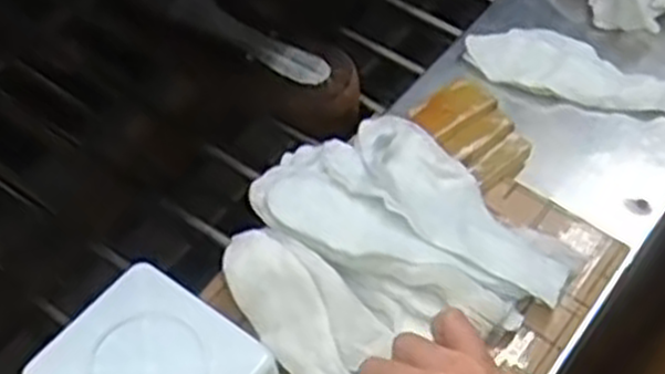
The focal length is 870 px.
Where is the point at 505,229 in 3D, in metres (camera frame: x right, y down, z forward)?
(0.128, 0.032, 0.637)

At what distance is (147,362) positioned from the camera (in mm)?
487

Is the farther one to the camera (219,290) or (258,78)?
(258,78)

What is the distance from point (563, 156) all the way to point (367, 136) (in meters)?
0.199

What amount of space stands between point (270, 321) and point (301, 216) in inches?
2.89

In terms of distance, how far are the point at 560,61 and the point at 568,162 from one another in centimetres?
9.0

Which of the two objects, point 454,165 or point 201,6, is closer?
point 454,165

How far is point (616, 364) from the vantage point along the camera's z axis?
150.7 centimetres

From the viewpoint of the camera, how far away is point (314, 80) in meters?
0.758

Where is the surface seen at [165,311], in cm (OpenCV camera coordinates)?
(-9.5, 7.2, 50.4)

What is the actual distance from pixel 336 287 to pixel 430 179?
0.414ft

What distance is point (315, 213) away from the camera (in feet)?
1.940

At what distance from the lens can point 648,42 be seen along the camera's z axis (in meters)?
0.787

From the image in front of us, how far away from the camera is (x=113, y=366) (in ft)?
1.587

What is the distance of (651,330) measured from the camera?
1.544 meters

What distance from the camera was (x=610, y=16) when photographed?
785 mm

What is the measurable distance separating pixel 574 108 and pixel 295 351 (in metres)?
0.339

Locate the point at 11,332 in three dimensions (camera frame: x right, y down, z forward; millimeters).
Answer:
(-345, 158, 959)

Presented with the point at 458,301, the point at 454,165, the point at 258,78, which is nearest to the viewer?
the point at 458,301

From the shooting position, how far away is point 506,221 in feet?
2.161

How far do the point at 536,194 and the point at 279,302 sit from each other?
232 mm

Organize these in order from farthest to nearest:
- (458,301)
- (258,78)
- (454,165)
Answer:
1. (258,78)
2. (454,165)
3. (458,301)

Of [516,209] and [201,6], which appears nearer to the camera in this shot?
[516,209]
